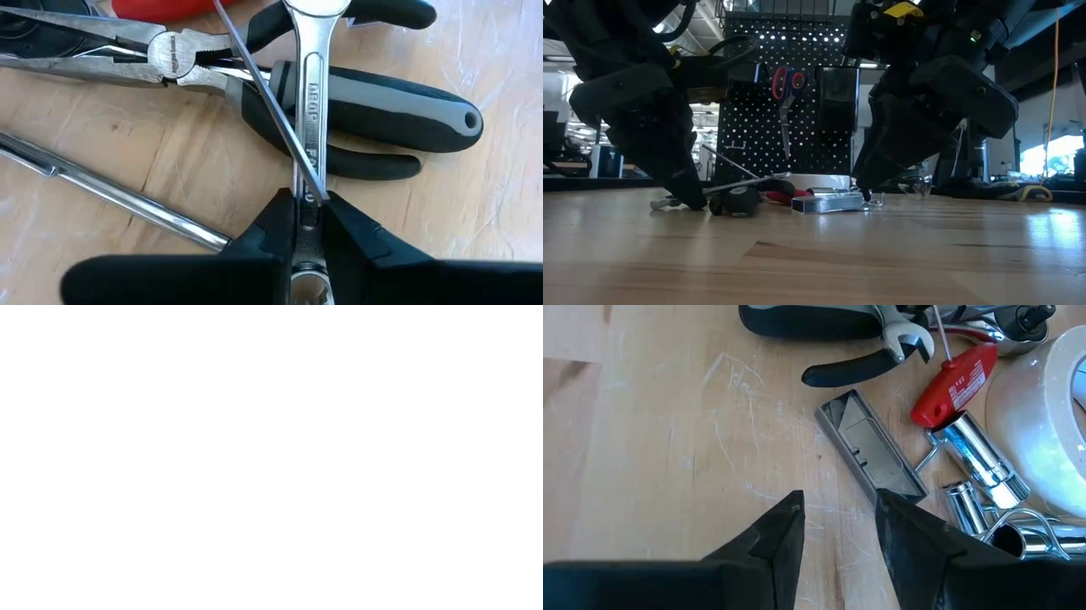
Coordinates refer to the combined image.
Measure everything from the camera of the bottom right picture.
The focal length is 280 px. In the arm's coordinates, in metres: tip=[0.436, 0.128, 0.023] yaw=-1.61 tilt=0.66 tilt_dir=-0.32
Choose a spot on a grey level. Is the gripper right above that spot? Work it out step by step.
Grey level: at (869, 448)
Spot straight below the gripper: (825, 509)
Gap right in the picture: about 0.020 m
Gap up in the picture: about 0.029 m
Picture right, in the arm's axes = (cos(yaw), sin(yaw)) = (cos(-1.61), sin(-1.61)) = (-0.039, -0.999)
Picture up, in the arm's axes = (-sin(yaw), cos(yaw)) = (0.999, -0.039)
Move = gap right * picture right + gap up * picture up = 0.020 * (-0.039, -0.999) + 0.029 * (0.999, -0.039) = (0.028, -0.021) m
New position = tip + move = (0.436, 0.128) + (0.028, -0.021) = (0.464, 0.107) m
Distance to move = sqrt(0.028^2 + (-0.021)^2) = 0.035 m
Lined up (within 0.02 m)? 0.035 >= 0.02, so no
